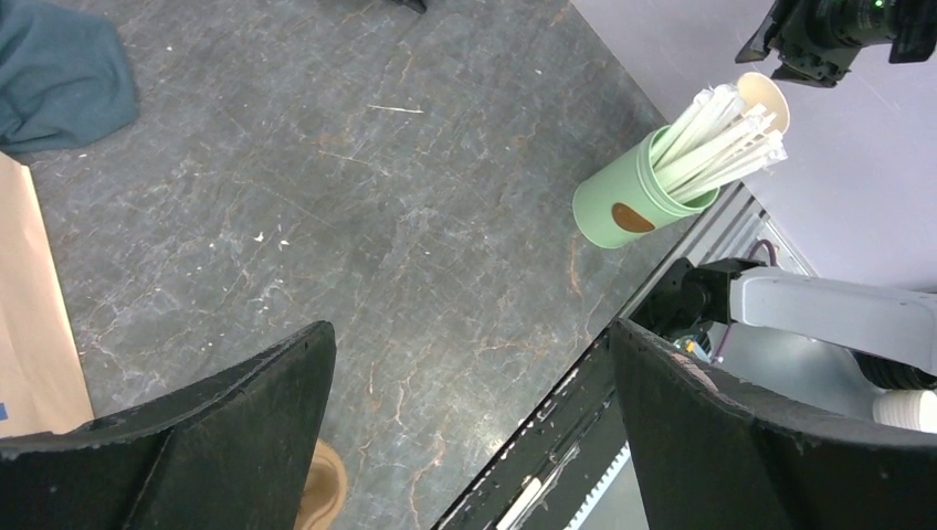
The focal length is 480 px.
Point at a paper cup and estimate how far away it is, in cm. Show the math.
Location: (759, 91)
Opposite edges: (739, 78), (789, 123)
Span in the image = sqrt((789 - 739)^2 + (123 - 78)^2) = 67 px
Real span ≈ 8.0 cm
Depth = focal length * real span / span in the image = 480 * 8.0 / 67 = 57.3 cm
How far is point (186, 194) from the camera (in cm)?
48.8
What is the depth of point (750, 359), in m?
0.703
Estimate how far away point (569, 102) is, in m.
0.704
